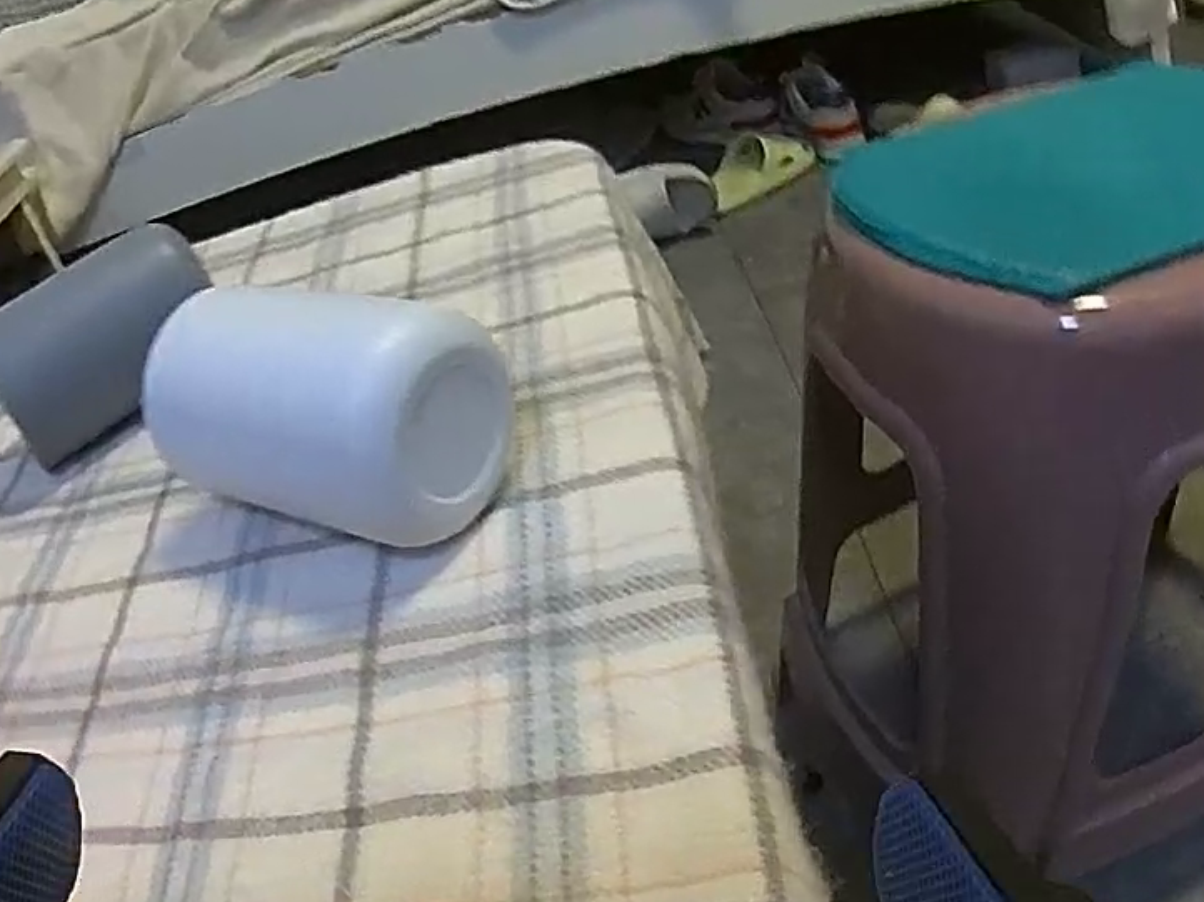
### Moving the smooth white cylindrical container located at <357, 415> which way, left or right, would make it more off-centre in the picture?
A: right
B: left
B

### With col = 1 - int(2 * x / width), which index would the smooth white cylindrical container located at <357, 415> get, column 1 or column 0?
A: column 0
B: column 1
B

### Which direction, right or left, would you tug the grey tube-like cup to get it farther from the middle of the image?
A: right
B: left
B

